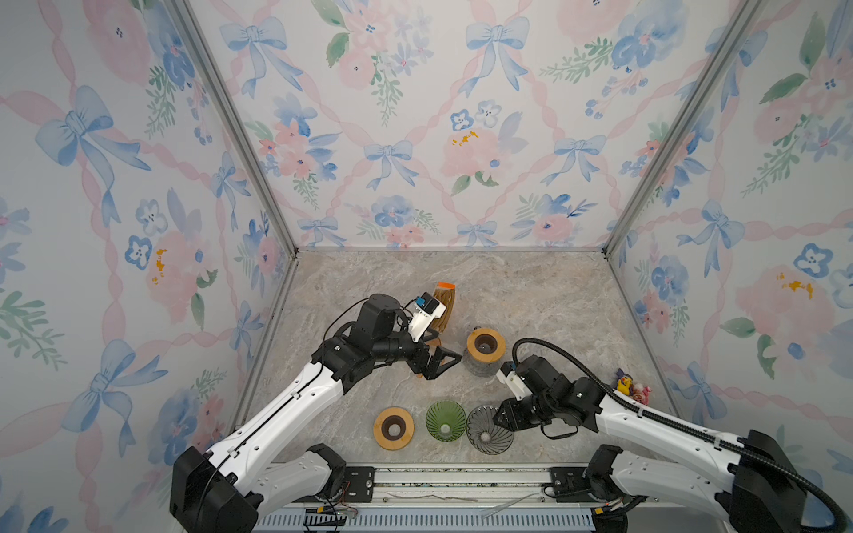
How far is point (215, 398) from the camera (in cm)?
83.5
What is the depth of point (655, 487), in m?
0.567
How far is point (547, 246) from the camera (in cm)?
129.5
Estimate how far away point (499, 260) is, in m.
1.223
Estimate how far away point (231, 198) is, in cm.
91.8
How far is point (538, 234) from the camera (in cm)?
124.3
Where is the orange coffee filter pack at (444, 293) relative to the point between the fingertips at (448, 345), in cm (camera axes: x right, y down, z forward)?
0.4, -10.6, 28.9
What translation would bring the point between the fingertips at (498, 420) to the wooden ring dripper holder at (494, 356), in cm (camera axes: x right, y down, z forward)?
0.1, -14.2, 5.5
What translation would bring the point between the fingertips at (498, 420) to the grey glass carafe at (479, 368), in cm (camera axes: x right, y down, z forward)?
-3.1, -10.0, 9.8
